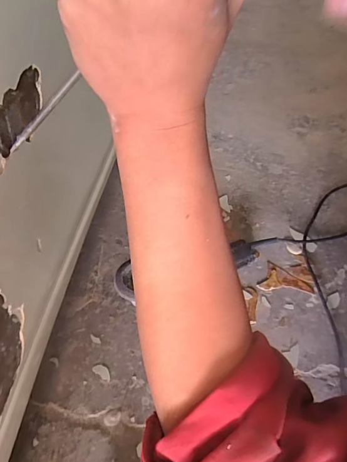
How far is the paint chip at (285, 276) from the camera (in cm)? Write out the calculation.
Endpoints: (256, 285), (314, 288)
Real span ≈ 12.0 cm
Span in pixels = √((314 - 256)² + (288 - 285)²) = 58 px
Focal length ≈ 370 px
Distance from the camera = focal length × real span / span in pixels = 370 × 12.0 / 58 = 76.6 cm
